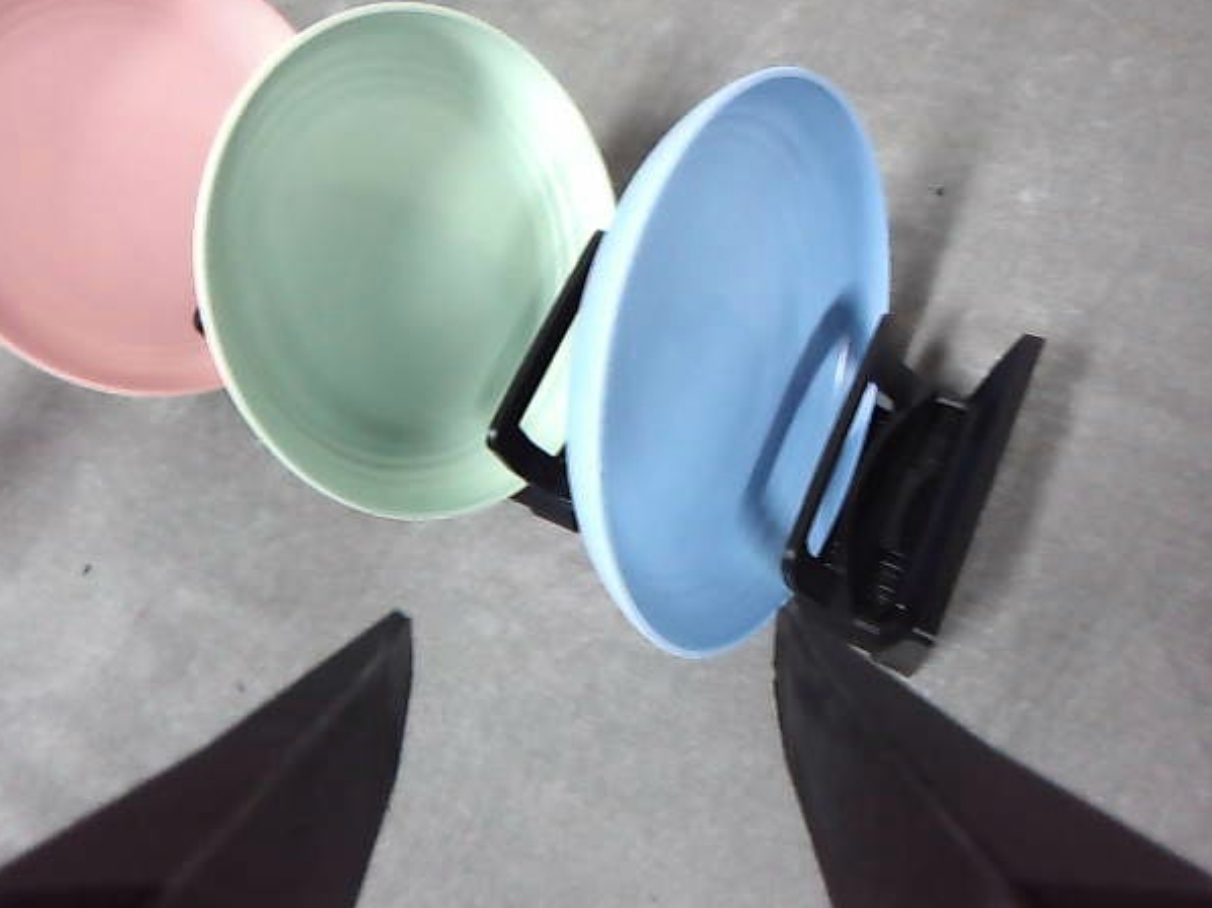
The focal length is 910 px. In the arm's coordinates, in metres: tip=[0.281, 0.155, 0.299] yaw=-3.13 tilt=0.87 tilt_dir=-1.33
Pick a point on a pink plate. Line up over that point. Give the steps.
Pink plate: at (92, 59)
Where the gripper would land: (765, 801)
Gap right in the image: about -0.261 m
Gap up in the image: about 0.299 m
Image right, in the arm's axes = (cos(yaw), sin(yaw)) = (cos(-3.13), sin(-3.13)) = (-1.000, -0.012)
Image up, in the arm's axes = (-sin(yaw), cos(yaw)) = (0.012, -1.000)
Move = gap right * image right + gap up * image up = -0.261 * (-1.000, -0.012) + 0.299 * (0.012, -1.000) = (0.265, -0.296) m
New position = tip + move = (0.281, 0.155) + (0.265, -0.296) = (0.546, -0.141) m
Length of the move = sqrt(0.265^2 + (-0.296)^2) = 0.397 m
Lined up before moving (within 0.02 m)? 0.397 >= 0.02, so no
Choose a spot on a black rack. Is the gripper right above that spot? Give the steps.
Black rack: at (880, 580)
Where the gripper would land: (765, 801)
Gap right in the image: about 0.054 m
Gap up in the image: about 0.080 m
Image right, in the arm's axes = (cos(yaw), sin(yaw)) = (cos(-3.13), sin(-3.13)) = (-1.000, -0.012)
Image up, in the arm's axes = (-sin(yaw), cos(yaw)) = (0.012, -1.000)
Move = gap right * image right + gap up * image up = 0.054 * (-1.000, -0.012) + 0.080 * (0.012, -1.000) = (-0.053, -0.081) m
New position = tip + move = (0.281, 0.155) + (-0.053, -0.081) = (0.228, 0.074) m
Length of the move = sqrt((-0.053)^2 + (-0.081)^2) = 0.097 m
Lined up (within 0.02 m)? 0.097 >= 0.02, so no
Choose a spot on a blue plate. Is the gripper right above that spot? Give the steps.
Blue plate: at (736, 292)
Where the gripper would land: (765, 801)
Gap right in the image: about 0.012 m, after correcting for the viewing angle (in raw pixels, the point is left of the landing spot)
Gap up in the image: about 0.163 m
Image right, in the arm's axes = (cos(yaw), sin(yaw)) = (cos(-3.13), sin(-3.13)) = (-1.000, -0.012)
Image up, in the arm's axes = (-sin(yaw), cos(yaw)) = (0.012, -1.000)
Move = gap right * image right + gap up * image up = 0.012 * (-1.000, -0.012) + 0.163 * (0.012, -1.000) = (-0.010, -0.163) m
New position = tip + move = (0.281, 0.155) + (-0.010, -0.163) = (0.271, -0.008) m
Length of the move = sqrt((-0.010)^2 + (-0.163)^2) = 0.163 m
Lined up (within 0.02 m)? 0.163 >= 0.02, so no
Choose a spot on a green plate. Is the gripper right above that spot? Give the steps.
Green plate: at (406, 189)
Where the gripper would land: (765, 801)
Gap right in the image: about -0.116 m
Gap up in the image: about 0.223 m
Image right, in the arm's axes = (cos(yaw), sin(yaw)) = (cos(-3.13), sin(-3.13)) = (-1.000, -0.012)
Image up, in the arm's axes = (-sin(yaw), cos(yaw)) = (0.012, -1.000)
Move = gap right * image right + gap up * image up = -0.116 * (-1.000, -0.012) + 0.223 * (0.012, -1.000) = (0.119, -0.222) m
New position = tip + move = (0.281, 0.155) + (0.119, -0.222) = (0.400, -0.067) m
Length of the move = sqrt(0.119^2 + (-0.222)^2) = 0.252 m
Lined up (within 0.02 m)? 0.252 >= 0.02, so no
